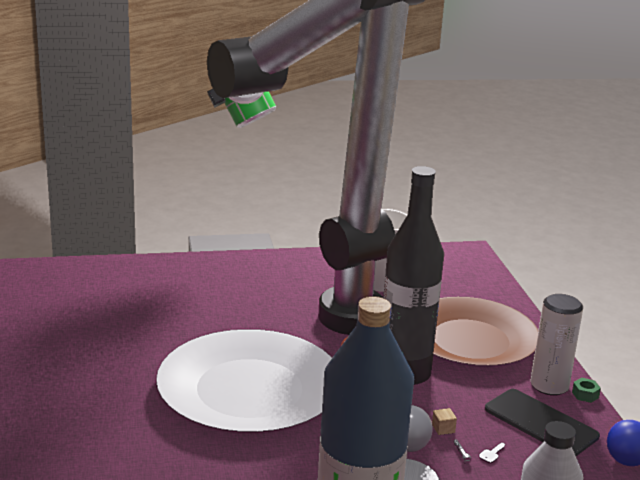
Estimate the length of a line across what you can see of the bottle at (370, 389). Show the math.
Real span ≈ 8.5 cm
Opposite edges: (323, 387), (412, 392)
Span in the image = √((412 − 323)² + (392 − 387)²) = 89 px
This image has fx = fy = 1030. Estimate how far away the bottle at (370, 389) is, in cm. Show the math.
Distance = focal length × real span ÷ span in the image = 1030 × 8.5 ÷ 89 = 98.4 cm
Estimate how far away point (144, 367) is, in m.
1.426
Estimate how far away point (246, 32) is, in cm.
529.7
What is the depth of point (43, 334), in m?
1.492
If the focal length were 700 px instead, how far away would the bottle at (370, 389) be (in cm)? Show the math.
Distance = focal length × real span ÷ span in the image = 700 × 8.5 ÷ 89 = 66.9 cm
